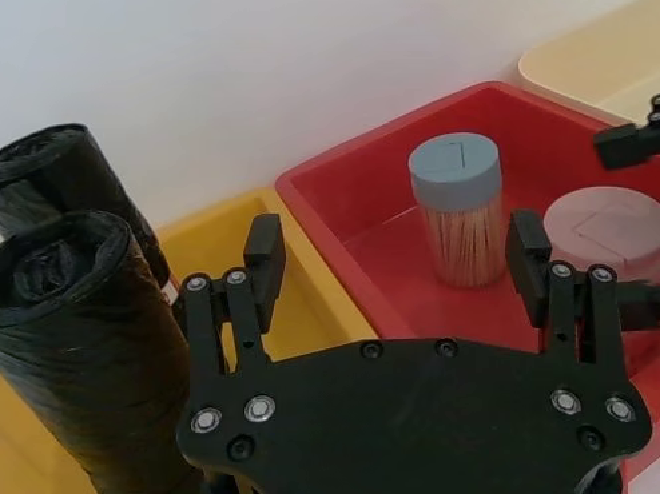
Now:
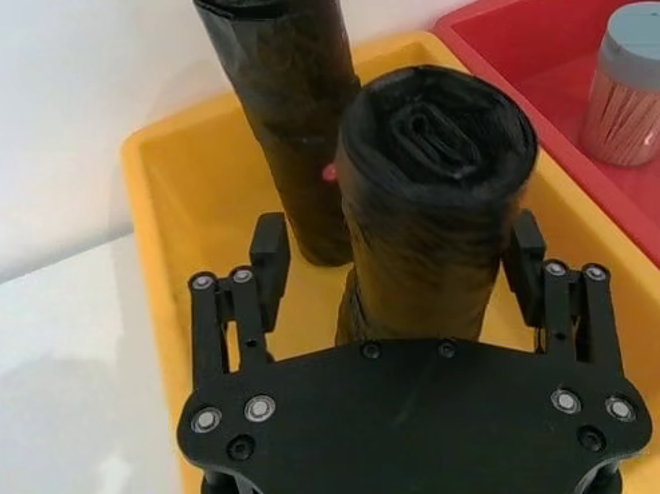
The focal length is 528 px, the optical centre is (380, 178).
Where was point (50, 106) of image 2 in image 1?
out of view
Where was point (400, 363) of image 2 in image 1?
on the gripper
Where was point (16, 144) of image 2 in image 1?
out of view
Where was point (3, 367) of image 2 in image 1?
out of view
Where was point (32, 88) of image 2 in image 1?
out of view
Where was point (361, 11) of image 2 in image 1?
[200, 177]
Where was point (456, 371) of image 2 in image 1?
on the gripper
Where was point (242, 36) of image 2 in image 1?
out of view
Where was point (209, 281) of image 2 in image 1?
on the gripper
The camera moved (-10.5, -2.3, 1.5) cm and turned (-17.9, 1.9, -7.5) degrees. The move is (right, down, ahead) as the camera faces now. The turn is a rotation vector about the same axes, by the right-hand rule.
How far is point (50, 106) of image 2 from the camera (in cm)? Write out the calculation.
Match in image 1: out of view, so can't triangulate
Depth ≈ 25.2 cm
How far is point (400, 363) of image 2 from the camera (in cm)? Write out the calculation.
Match in image 1: it moves with the camera, so can't triangulate
Depth ≈ 11.4 cm
